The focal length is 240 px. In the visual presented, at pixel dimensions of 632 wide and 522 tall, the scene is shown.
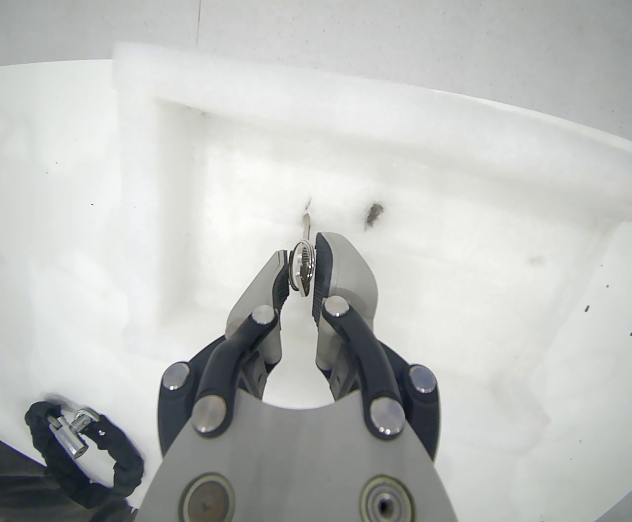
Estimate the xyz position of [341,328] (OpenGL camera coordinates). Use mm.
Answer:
(10, -24, -75)

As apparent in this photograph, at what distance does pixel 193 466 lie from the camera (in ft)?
0.160

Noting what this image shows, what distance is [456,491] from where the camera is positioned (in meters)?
0.223

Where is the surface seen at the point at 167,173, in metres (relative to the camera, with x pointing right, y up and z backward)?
(-0.071, 0.040, -0.116)

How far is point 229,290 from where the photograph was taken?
0.156 meters

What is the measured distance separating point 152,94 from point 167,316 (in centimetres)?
11.7

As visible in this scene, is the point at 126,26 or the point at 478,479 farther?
the point at 126,26

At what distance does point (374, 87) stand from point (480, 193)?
0.078m

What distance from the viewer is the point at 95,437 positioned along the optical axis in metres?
0.248

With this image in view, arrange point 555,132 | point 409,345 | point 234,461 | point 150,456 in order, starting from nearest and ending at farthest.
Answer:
1. point 234,461
2. point 555,132
3. point 409,345
4. point 150,456

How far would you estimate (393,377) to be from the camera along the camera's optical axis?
64mm

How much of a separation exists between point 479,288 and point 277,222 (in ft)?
0.408

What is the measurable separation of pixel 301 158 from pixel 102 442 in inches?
14.90

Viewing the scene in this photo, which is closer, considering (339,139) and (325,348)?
(325,348)

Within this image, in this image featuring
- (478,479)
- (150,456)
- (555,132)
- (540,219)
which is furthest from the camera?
(150,456)

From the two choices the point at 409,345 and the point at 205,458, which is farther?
the point at 409,345

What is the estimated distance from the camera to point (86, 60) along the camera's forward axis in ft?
0.443

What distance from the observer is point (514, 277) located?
0.417 ft

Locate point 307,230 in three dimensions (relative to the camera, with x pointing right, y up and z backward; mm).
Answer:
(-1, 13, -136)

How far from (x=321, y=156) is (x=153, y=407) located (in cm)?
29.7

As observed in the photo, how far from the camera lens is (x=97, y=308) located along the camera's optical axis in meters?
0.204

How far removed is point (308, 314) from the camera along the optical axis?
0.521 feet

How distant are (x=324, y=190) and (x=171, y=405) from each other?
111 mm
